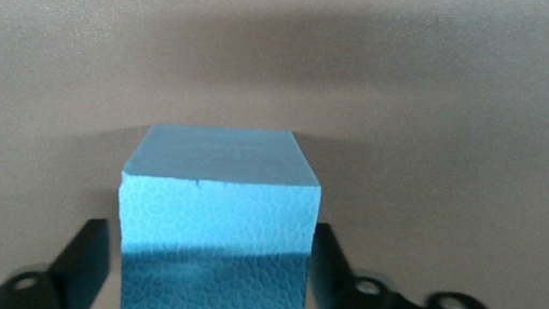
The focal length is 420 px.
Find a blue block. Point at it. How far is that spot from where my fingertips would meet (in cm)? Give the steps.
Where the fingertips would meet: at (209, 253), depth ≈ 16.4 cm
Blue block: at (218, 203), depth ≈ 12.0 cm
Ahead = object depth - fingertip depth = 12.0 - 16.4 = -4.4 cm
Right of the fingertips ≈ 0.5 cm
Down from the fingertips ≈ -3.1 cm
Distance = √(ahead² + right² + down²) = √((-4.4)² + 0.5² + (-3.1)²) = 5.4 cm
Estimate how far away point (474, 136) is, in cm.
18.2
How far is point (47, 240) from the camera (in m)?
0.185
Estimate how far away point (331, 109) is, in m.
0.178
